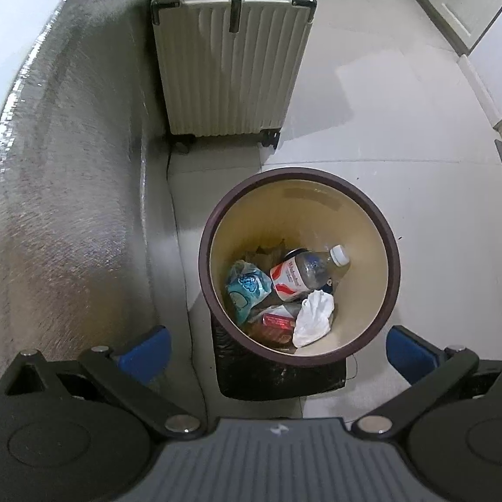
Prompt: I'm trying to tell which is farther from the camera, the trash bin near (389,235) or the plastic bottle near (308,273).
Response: plastic bottle

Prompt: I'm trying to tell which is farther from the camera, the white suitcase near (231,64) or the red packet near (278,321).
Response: white suitcase

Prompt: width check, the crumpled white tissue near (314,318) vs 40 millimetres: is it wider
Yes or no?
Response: Yes

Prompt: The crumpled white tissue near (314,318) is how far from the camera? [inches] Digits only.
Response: 19

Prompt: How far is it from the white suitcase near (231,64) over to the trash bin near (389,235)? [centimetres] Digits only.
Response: 55

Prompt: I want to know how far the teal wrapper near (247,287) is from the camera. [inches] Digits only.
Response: 19

